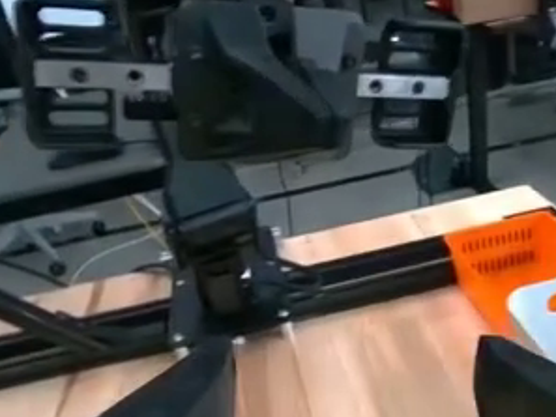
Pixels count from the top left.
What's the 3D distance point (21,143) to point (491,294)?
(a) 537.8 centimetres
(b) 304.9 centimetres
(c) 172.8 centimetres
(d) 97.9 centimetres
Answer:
d
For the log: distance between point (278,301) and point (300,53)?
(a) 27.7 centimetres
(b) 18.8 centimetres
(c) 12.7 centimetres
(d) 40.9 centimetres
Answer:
d
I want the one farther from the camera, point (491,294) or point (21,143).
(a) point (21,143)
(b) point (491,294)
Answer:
a
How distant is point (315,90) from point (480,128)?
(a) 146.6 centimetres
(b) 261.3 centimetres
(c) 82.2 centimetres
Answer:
b
